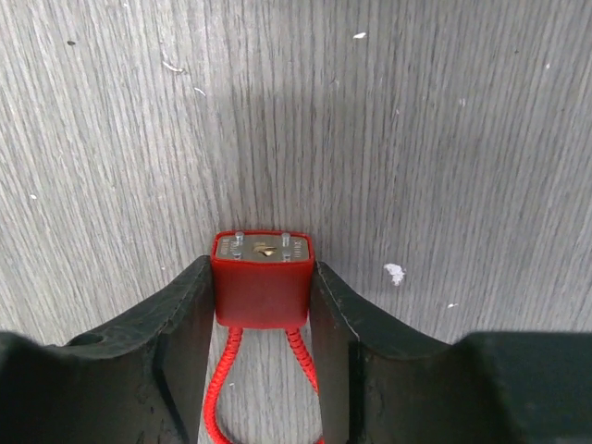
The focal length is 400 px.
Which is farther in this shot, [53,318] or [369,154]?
[53,318]

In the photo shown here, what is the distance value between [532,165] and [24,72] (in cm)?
16.4

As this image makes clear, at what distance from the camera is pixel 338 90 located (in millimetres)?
122

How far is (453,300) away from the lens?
15.7 cm

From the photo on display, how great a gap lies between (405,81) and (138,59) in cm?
8.0

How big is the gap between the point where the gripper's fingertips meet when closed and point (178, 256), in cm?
3.3

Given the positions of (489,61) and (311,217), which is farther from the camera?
(311,217)

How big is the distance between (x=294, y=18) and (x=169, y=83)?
1.66 inches

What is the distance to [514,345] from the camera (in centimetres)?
3.5

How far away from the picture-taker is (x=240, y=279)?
0.128 m

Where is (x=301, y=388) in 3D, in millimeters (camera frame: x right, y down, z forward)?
(2, 77, 183)

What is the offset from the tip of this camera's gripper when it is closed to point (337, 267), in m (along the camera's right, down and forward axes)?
(0.028, 0.000, 0.003)

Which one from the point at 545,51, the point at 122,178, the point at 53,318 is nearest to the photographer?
the point at 545,51

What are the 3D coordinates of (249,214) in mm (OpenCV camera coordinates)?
(-17, -3, 142)

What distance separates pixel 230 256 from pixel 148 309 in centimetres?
3.9

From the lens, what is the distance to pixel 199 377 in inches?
4.29

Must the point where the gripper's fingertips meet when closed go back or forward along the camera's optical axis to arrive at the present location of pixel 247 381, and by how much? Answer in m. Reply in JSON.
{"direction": "forward", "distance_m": 0.033}

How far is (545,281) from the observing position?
15.2cm

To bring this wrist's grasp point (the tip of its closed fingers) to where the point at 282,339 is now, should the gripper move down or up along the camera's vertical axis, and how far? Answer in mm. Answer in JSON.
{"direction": "down", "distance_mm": 32}

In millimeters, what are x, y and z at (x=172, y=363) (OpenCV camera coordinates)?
(-25, 28, 78)

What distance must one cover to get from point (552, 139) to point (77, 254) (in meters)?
0.171

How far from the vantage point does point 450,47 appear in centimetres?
11.6

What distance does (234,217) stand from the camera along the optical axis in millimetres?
142

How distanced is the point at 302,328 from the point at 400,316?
3.9cm

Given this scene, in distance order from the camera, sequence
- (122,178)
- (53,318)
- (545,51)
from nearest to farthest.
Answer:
(545,51) → (122,178) → (53,318)

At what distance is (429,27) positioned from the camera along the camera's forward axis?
0.113 m
